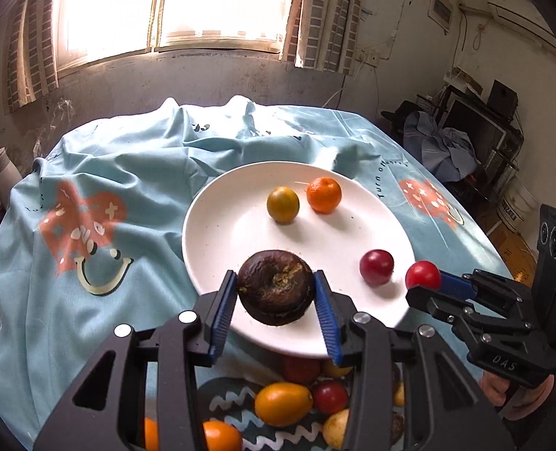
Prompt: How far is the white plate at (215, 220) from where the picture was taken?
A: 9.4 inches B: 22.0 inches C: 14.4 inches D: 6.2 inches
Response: A: 9.4 inches

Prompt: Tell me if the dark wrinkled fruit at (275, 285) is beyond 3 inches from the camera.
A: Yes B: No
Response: A: Yes

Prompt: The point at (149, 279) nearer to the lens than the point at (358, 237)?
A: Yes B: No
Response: A: Yes

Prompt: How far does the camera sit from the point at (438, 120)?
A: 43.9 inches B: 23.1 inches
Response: A: 43.9 inches

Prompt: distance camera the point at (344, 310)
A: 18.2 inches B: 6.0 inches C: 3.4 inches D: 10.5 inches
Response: C: 3.4 inches

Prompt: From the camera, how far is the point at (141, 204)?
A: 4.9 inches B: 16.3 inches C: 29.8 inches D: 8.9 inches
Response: D: 8.9 inches

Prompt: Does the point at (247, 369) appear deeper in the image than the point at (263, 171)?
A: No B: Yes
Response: A: No

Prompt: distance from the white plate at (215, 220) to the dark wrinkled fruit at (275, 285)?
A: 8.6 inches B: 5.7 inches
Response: B: 5.7 inches

